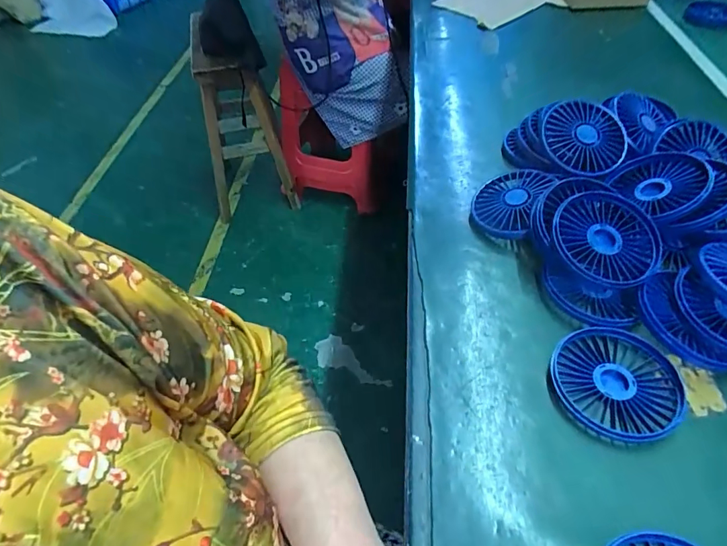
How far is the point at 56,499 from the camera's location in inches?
6.19

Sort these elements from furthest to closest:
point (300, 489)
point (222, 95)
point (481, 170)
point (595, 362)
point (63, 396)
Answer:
1. point (222, 95)
2. point (481, 170)
3. point (595, 362)
4. point (300, 489)
5. point (63, 396)

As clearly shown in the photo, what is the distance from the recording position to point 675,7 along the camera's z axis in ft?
2.61

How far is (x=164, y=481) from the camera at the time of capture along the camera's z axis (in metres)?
0.18

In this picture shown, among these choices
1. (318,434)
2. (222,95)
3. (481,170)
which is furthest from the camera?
(222,95)

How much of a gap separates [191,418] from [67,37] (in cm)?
218.2

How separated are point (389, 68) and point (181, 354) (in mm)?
1069

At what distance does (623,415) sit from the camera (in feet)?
1.02

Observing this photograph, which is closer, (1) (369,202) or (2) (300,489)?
(2) (300,489)

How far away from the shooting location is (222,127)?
1161 millimetres

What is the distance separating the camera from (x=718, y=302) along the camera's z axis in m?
0.35

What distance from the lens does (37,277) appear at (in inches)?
6.69

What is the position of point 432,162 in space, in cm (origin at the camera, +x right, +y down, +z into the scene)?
(8.2, -13.1, 51.9)

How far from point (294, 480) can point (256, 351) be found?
0.09 metres

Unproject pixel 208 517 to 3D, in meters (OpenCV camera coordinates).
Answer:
(-0.068, 0.108, 0.193)

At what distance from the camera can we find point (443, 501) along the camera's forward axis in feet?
0.94

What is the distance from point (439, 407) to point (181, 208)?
178.2 cm

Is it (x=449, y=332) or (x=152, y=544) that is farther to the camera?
(x=449, y=332)

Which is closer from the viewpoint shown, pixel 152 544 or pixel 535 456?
pixel 152 544

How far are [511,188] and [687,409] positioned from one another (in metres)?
0.24

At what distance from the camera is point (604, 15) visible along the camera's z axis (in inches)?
31.02

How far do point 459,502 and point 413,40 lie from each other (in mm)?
822

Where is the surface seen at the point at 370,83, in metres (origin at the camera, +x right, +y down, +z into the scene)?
(0.018, -0.481, 1.113)
